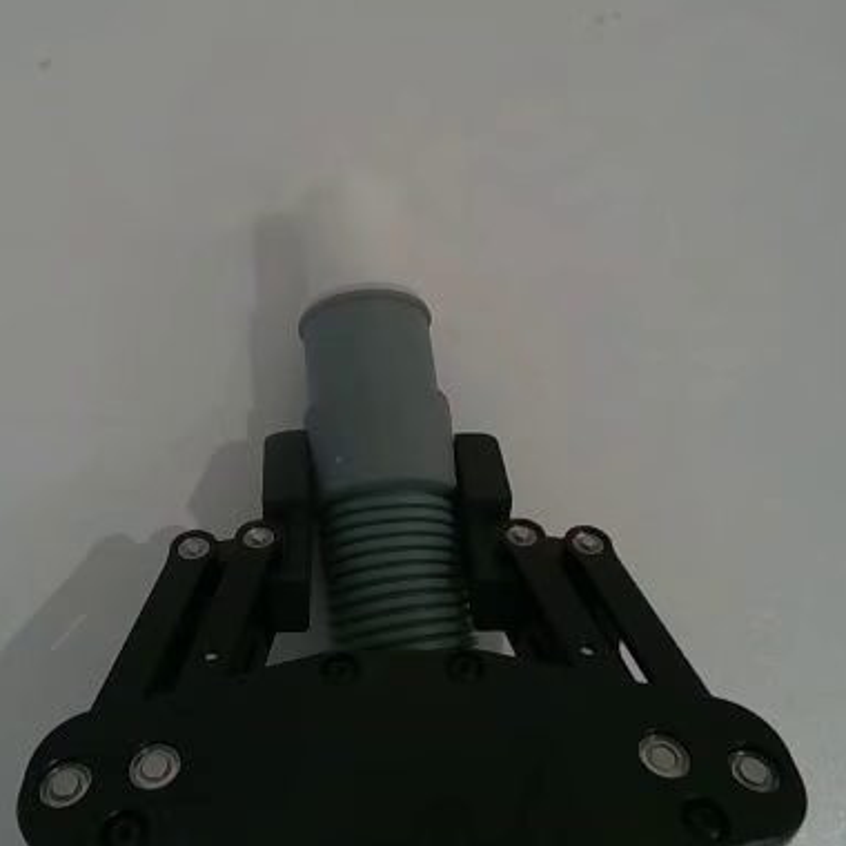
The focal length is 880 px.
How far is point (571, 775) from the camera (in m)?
0.093
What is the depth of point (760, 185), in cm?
21.2
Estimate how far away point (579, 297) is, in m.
0.188
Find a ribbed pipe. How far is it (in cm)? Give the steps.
Position in the image: (390, 555)
Endpoints: (328, 580), (456, 565)
Apparent size = √((456 - 328)² + (580 - 565)²) = 129 px
True size ≈ 2.1 cm
Distance = focal length × true size / apparent size = 880 × 2.1 / 129 = 14.3 cm
